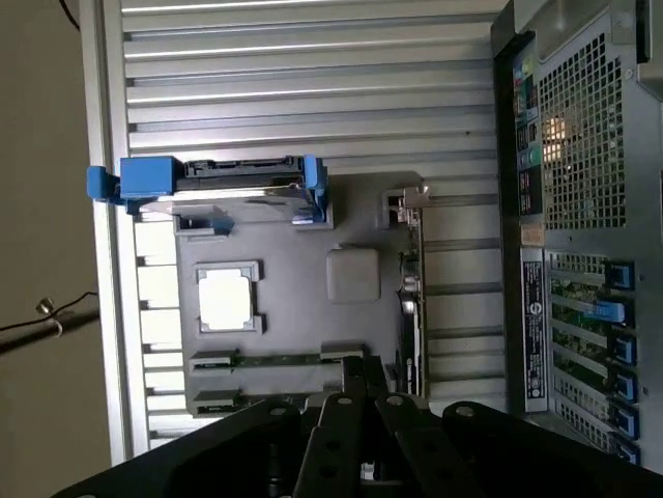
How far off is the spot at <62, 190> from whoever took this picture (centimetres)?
120.4 cm

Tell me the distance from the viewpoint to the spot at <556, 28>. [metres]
0.274 m

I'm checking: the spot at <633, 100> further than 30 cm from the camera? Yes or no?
no

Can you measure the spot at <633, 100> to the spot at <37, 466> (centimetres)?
165.6 cm

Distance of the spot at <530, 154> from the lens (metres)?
0.319 m

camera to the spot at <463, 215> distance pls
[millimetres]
360 mm

